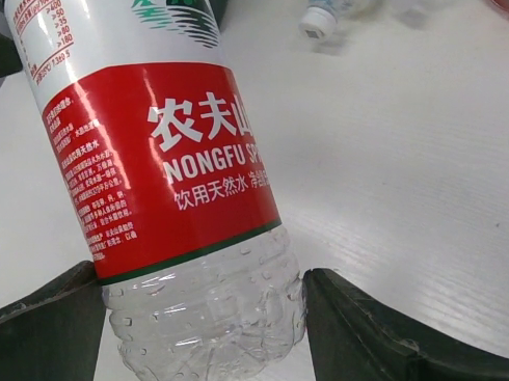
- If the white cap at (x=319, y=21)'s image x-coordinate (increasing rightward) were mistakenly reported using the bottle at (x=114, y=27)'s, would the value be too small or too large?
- too small
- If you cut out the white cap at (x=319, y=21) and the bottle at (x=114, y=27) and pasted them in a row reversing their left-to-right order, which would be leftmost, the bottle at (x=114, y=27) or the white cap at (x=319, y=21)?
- the white cap
